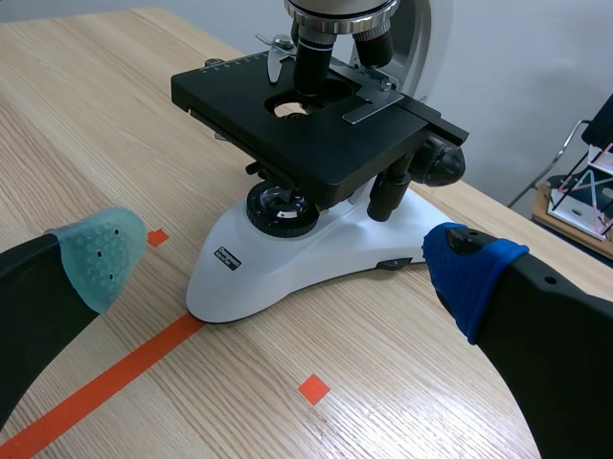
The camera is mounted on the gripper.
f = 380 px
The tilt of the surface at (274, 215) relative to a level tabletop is 17 deg.
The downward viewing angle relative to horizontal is 45 deg.
